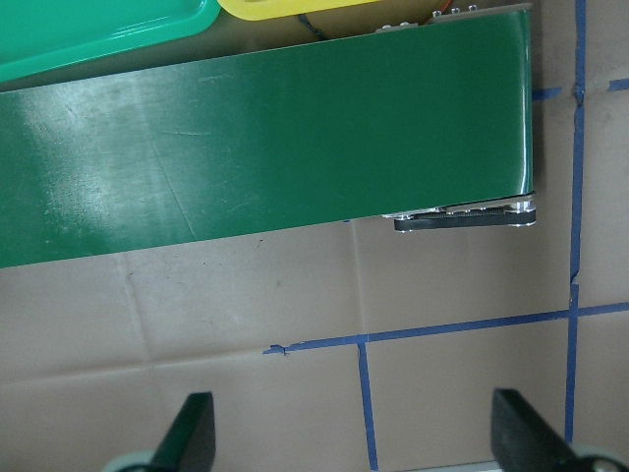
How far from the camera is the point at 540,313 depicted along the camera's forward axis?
510 millimetres

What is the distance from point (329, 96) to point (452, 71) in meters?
0.10

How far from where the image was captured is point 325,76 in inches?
14.55

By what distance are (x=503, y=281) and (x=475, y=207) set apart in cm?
13.4

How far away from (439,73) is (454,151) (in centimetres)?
6.6

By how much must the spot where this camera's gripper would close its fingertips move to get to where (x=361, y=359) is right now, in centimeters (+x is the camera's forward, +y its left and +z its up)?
(36.5, -3.6, -8.6)

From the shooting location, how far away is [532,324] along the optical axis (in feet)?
1.69

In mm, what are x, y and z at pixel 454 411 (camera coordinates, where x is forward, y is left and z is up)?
(545, -161, -215)

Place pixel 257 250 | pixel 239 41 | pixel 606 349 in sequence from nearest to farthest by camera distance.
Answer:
pixel 239 41 → pixel 257 250 → pixel 606 349

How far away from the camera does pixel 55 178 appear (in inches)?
15.35

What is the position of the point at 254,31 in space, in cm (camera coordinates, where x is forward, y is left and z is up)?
(42.4, 6.2, 18.7)

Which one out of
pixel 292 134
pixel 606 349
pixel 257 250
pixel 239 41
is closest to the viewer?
pixel 292 134

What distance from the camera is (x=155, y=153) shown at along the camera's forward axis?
38.5cm

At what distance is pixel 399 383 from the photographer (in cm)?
53.4

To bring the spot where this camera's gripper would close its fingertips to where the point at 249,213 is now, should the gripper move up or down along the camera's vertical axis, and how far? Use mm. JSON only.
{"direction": "up", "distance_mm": 77}

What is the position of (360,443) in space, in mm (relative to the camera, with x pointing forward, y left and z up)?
(557, -49, -259)

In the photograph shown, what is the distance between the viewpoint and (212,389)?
1.755 ft

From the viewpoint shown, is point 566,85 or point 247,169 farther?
point 566,85

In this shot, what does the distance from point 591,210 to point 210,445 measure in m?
0.47

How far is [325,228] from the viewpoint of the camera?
481 mm

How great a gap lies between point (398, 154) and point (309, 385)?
298mm

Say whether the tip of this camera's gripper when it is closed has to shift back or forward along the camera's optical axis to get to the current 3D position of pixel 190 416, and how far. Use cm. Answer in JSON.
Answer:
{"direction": "back", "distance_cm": 3.3}

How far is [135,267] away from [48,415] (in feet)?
0.75

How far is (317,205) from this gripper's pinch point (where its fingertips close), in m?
0.25

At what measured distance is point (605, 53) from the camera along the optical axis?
43.2 cm

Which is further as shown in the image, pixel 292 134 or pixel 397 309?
pixel 397 309
